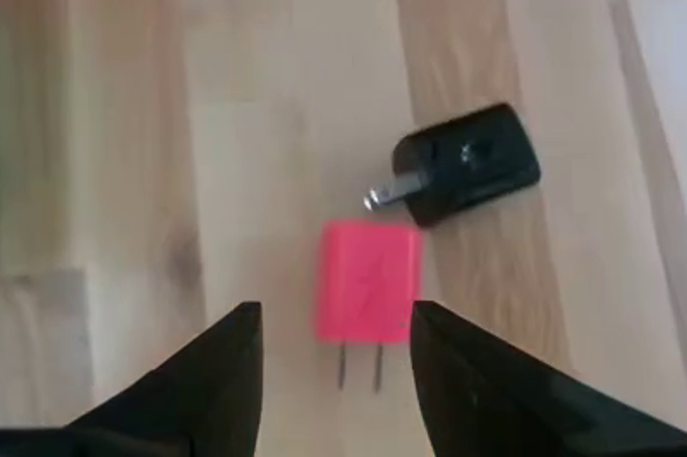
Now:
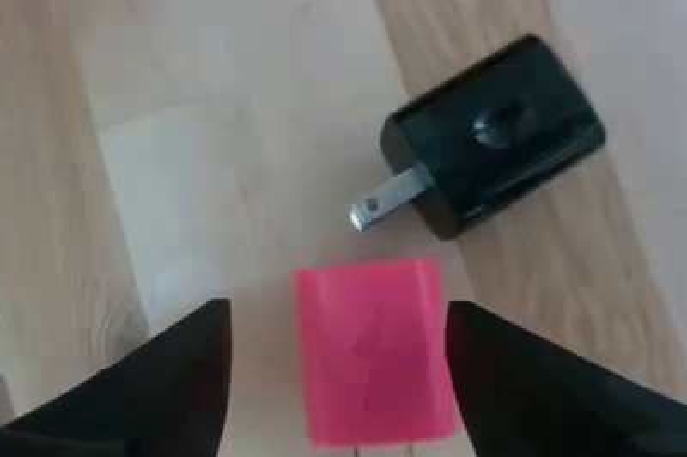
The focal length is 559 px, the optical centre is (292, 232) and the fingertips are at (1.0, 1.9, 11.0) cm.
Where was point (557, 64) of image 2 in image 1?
[518, 124]
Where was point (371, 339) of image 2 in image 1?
[372, 273]
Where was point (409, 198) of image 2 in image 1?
[411, 192]
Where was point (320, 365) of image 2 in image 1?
[335, 283]
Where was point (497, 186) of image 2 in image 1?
[468, 196]
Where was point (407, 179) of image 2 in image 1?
[411, 179]
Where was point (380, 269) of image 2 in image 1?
[385, 231]
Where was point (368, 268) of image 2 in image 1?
[377, 229]
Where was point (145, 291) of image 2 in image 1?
[203, 223]
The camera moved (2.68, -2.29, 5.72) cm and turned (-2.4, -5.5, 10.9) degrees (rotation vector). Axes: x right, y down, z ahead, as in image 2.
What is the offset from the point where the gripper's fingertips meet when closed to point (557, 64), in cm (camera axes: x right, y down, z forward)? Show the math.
Same point in image 1: (518, 124)
Lens distortion: small
Without the rotation = (518, 124) rotated by (2.4, 5.5, -10.9) degrees = (557, 46)
Disparity in y = 46 − 64 = -18 px
Pixels from centre = 46 − 232 = -186 px
Depth = (focal length × move down − pixels from centre × move ahead) ÷ disparity = (559 × (-2.29) − (-186) × 5.72) ÷ (-18) = (-1280.11 − (-1063.92)) ÷ (-18) = -216.19 ÷ (-18) = 12.0 cm
Right of the camera = (x − centre x) × depth ÷ focal length = (557 − 292) × 12.0 ÷ 559 = 5.7 cm
Down from the camera = (y − centre y) × depth ÷ focal length = (64 − 232) × 12.0 ÷ 559 = -3.6 cm
From the fingertips = (right, down, depth) − fingertips = (5.7, -3.6, 12.0) − (1.0, 1.9, 11.0) = (4.7, -5.5, 1.0) cm
Between the fingers? no
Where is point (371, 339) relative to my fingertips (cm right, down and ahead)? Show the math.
Same point in image 1: (372, 273)
Lens distortion: small
Without the rotation = (372, 273) rotated by (2.4, 5.5, -10.9) degrees = (431, 229)
Disparity in y = 229 − 339 = -110 px
Pixels from centre = 229 − 232 = -3 px
Depth = (focal length × move down − pixels from centre × move ahead) ÷ disparity = (559 × (-2.29) − (-3) × 5.72) ÷ (-110) = (-1280.11 − (-17.16)) ÷ (-110) = -1262.95 ÷ (-110) = 11.5 cm
Right of the camera = (x − centre x) × depth ÷ focal length = (371 − 292) × 11.5 ÷ 559 = 1.6 cm
Down from the camera = (y − centre y) × depth ÷ focal length = (339 − 232) × 11.5 ÷ 559 = 2.2 cm
From the fingertips = (right, down, depth) − fingertips = (1.6, 2.2, 11.5) − (1.0, 1.9, 11.0) = (0.6, 0.3, 0.5) cm
Between the fingers? yes
